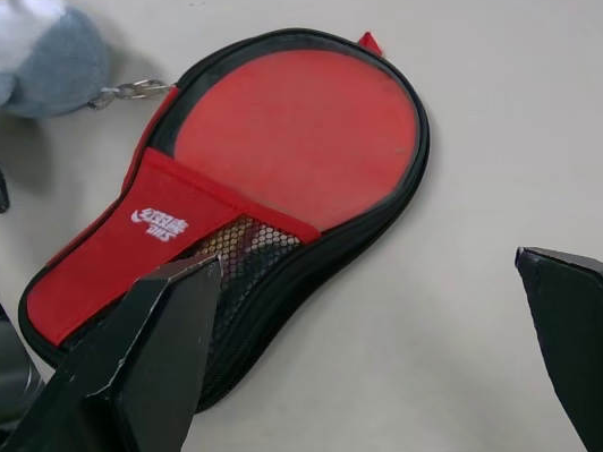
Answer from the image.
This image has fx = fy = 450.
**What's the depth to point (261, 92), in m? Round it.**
Approx. 0.31 m

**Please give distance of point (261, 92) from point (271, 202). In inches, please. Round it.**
Approx. 3 in

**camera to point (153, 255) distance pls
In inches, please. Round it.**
Approx. 10 in

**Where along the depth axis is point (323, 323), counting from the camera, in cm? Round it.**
Approx. 24 cm

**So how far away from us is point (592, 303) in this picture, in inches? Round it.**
Approx. 3 in

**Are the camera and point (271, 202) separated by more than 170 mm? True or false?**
True

